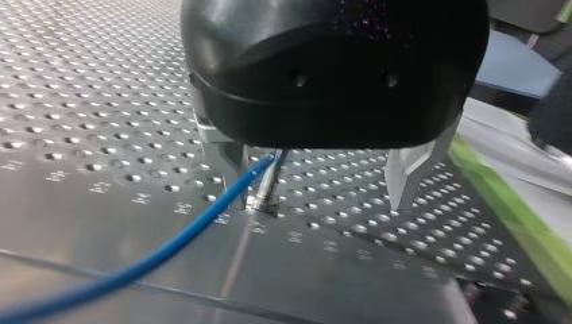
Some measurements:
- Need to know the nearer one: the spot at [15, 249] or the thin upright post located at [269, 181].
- the spot at [15, 249]
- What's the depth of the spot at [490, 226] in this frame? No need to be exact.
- about 31 cm
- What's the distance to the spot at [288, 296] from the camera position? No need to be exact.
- about 18 cm
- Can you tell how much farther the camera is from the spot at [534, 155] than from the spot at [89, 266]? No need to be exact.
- about 50 cm
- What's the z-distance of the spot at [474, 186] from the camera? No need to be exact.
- about 37 cm
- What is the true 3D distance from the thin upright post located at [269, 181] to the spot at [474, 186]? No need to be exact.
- about 23 cm
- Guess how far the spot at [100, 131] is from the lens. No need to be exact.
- about 24 cm
